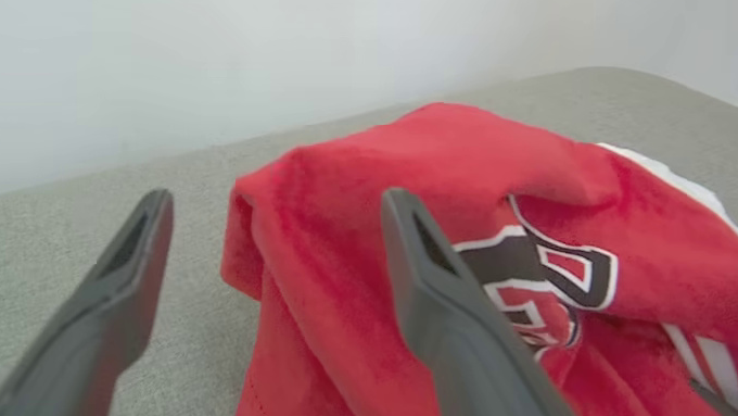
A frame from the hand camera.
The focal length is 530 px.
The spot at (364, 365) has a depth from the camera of 5.8in.
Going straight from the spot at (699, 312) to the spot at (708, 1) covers 39.3in.
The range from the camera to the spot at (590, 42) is 32.7in.
